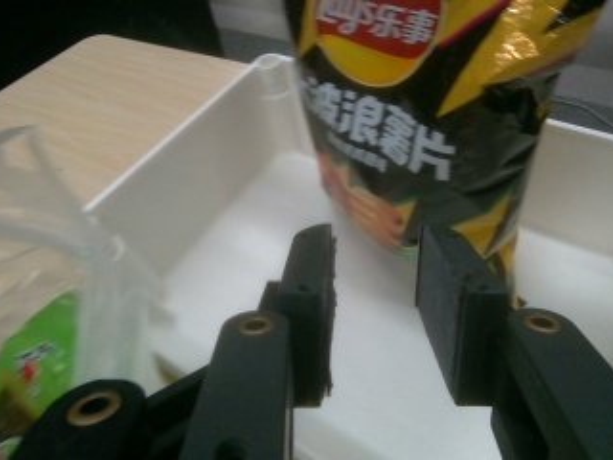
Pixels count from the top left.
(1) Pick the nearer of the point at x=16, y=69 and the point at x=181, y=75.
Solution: The point at x=181, y=75.
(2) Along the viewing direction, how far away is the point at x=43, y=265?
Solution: 13.0 inches.
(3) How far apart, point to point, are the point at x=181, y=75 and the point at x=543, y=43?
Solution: 16.7 inches.
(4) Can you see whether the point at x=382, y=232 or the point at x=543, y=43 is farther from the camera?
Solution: The point at x=382, y=232.
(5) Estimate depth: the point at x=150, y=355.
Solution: 10.4 inches.
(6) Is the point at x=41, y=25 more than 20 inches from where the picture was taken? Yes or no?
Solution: Yes.
